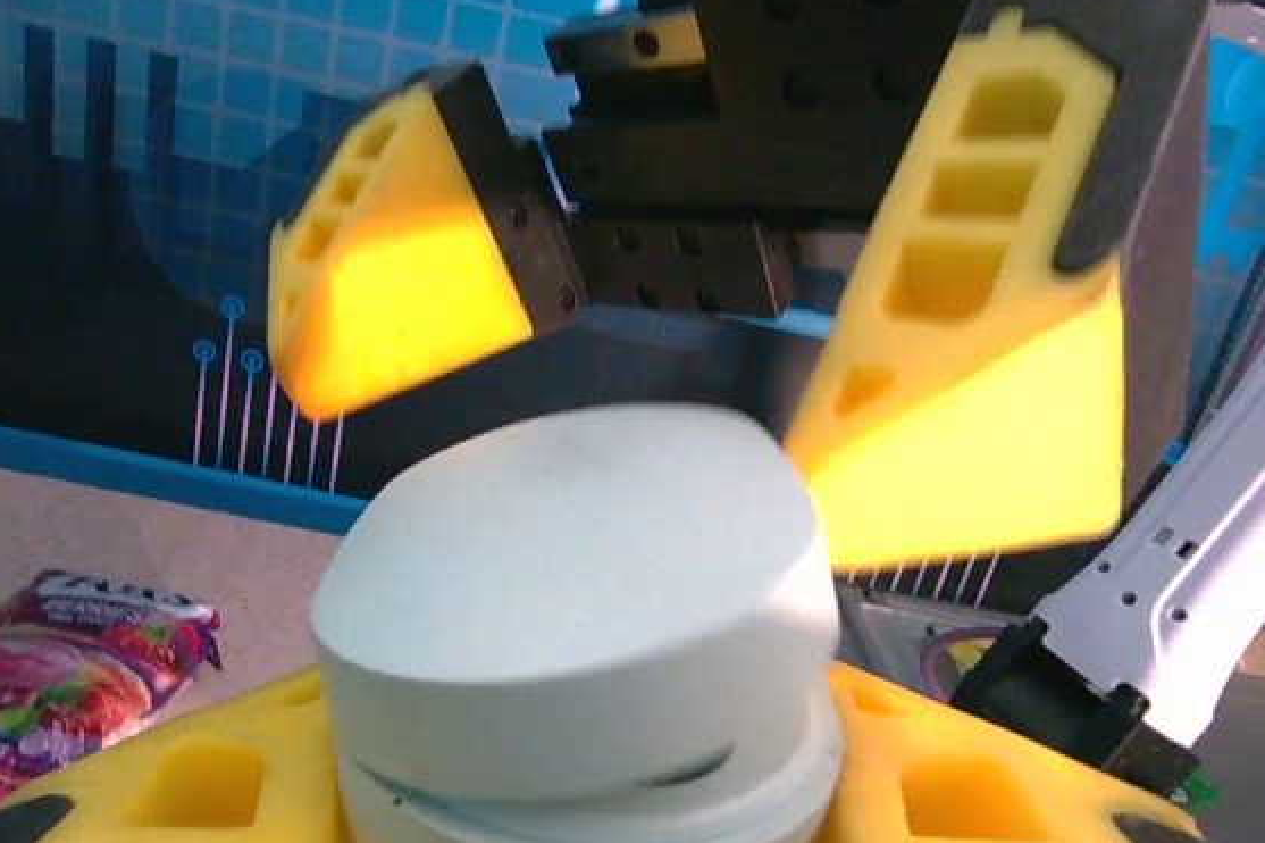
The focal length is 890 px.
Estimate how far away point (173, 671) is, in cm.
42.7
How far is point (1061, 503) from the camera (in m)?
0.092
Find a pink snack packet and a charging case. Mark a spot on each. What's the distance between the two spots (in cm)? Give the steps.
Pink snack packet: at (71, 664), depth ≈ 39.9 cm
Charging case: at (577, 616), depth ≈ 5.4 cm
Gap in the image plane ≈ 25.5 cm
Depth gap = 39.9 - 5.4 = 34.5 cm
Straight-line distance = √(gap in the image plane² + depth gap²) = √(25.5² + 34.5²) = 42.9 cm
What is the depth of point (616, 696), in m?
0.050
